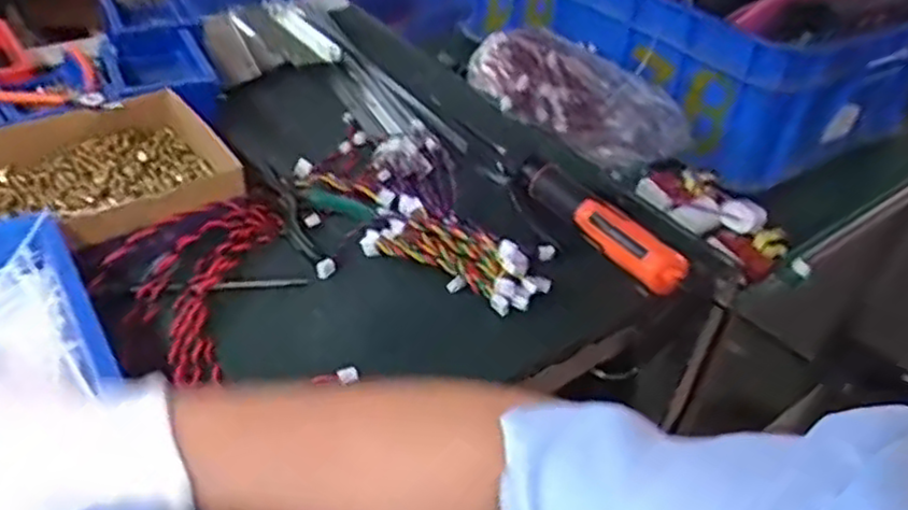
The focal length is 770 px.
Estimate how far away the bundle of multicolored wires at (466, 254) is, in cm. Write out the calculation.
Edges: (384, 215), (550, 289)
Real span across the line of sight ≈ 16.1 cm
Apparent span = √((550 − 384)² + (289 − 215)²) = 182 px
Distance = focal length × real span / apparent span = 770 × 16.1 / 182 = 68.1 cm
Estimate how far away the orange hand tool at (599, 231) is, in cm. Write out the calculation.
Edges: (521, 169), (681, 283)
Real span across the line of sight ≈ 18.3 cm
Apparent span = √((681 − 521)² + (283 − 169)²) = 196 px
Distance = focal length × real span / apparent span = 770 × 18.3 / 196 = 71.9 cm
